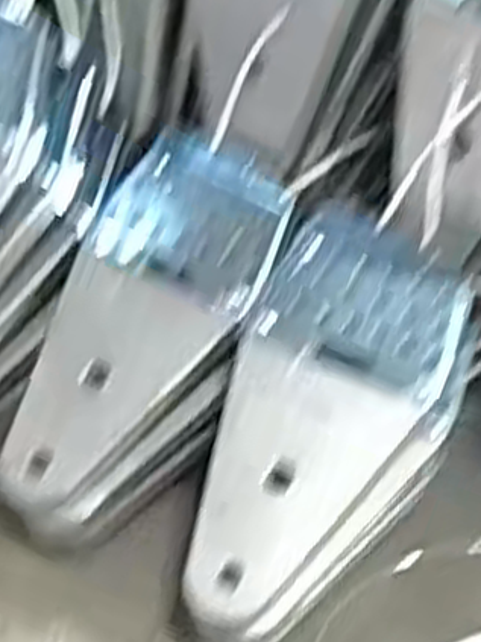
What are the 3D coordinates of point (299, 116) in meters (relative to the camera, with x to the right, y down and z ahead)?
(0.021, -0.070, 0.407)

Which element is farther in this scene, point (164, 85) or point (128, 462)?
point (164, 85)

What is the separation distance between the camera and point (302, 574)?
368 mm

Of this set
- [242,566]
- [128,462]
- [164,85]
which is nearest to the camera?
[242,566]

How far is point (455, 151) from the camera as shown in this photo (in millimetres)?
393

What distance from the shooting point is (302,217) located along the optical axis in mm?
406

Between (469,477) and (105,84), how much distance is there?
0.201 metres

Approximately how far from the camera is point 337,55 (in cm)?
39.5

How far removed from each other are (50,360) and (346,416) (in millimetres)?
108

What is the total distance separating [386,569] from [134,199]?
164mm

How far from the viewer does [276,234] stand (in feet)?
1.332

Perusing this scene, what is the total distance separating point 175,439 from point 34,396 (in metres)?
0.051

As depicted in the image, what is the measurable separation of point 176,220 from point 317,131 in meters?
0.060

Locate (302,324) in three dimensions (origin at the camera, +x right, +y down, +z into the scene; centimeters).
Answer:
(2.1, 0.1, 38.8)

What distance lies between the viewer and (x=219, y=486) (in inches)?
14.66

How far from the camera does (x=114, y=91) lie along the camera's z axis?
439 mm

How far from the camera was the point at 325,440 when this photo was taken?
1.217 ft

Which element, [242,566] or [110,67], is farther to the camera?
[110,67]

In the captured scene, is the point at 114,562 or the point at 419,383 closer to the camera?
the point at 419,383

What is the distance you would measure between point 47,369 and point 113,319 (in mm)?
29

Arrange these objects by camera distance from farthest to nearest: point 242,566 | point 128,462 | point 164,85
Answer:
1. point 164,85
2. point 128,462
3. point 242,566

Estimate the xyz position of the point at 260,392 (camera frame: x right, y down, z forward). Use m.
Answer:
(0.007, 0.024, 0.380)

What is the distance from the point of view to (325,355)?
1.257 feet
